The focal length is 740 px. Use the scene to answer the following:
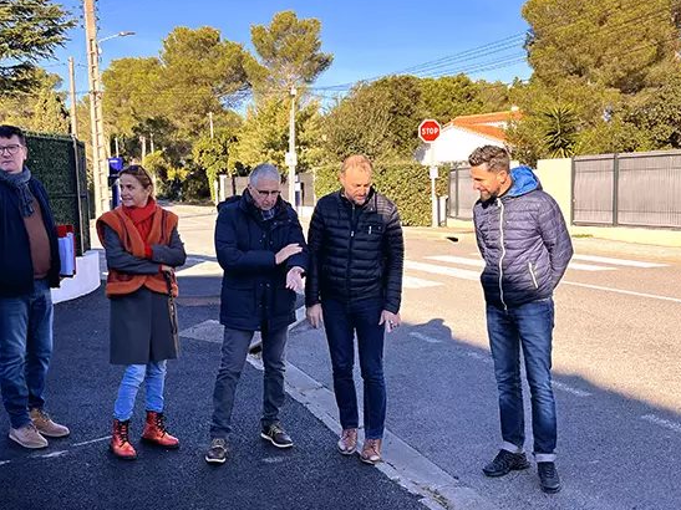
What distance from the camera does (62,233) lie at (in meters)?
4.84

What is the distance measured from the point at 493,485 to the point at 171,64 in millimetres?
56181

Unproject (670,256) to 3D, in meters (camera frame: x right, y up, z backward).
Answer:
(6.46, -0.05, -15.18)

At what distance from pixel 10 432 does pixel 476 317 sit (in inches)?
238

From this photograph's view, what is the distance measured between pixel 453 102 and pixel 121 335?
59.8 metres

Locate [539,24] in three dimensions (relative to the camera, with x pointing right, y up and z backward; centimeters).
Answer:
(997, 1162, -3863)

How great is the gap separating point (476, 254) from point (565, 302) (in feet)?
22.6

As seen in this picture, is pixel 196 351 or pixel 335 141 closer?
pixel 196 351

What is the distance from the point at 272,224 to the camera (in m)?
4.42

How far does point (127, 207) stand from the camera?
172 inches

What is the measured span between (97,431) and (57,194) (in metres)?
6.98

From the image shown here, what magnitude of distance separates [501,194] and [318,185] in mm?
29516

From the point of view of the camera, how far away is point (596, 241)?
723 inches

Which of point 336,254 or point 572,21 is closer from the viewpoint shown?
point 336,254

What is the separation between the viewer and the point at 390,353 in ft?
24.2

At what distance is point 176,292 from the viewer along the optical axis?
461 centimetres

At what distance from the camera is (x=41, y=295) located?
4.56 meters

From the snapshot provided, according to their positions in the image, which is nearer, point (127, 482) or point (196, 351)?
point (127, 482)

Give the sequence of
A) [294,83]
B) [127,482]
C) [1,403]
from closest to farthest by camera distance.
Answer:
[127,482] < [1,403] < [294,83]

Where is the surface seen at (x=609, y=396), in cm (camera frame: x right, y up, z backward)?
(205, -108, -584)

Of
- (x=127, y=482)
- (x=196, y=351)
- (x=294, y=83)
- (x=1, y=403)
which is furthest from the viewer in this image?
(x=294, y=83)

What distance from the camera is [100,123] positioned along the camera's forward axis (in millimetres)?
19622

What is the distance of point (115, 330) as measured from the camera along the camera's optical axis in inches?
170
